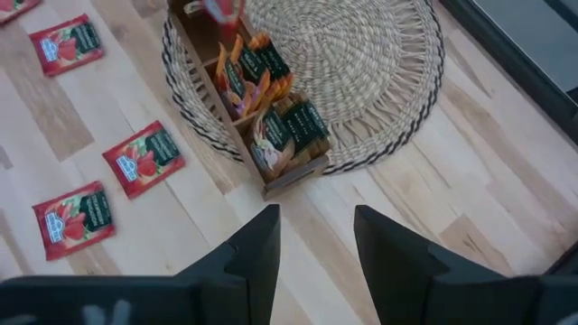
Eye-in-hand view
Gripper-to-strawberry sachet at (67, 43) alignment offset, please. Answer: Left by 29.5 cm, then up by 7.0 cm
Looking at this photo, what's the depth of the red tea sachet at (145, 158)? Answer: 34.2 cm
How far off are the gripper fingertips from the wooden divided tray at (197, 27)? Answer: 33.3 cm
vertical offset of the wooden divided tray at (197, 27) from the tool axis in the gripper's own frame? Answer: Up by 8.8 cm
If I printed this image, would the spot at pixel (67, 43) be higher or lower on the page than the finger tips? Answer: Higher
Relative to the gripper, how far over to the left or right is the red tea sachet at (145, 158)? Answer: Left by 18.0 cm
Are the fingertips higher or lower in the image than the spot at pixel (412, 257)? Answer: Higher
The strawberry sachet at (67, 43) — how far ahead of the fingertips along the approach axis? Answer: 30.4 cm
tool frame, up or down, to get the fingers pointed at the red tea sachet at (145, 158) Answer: Down
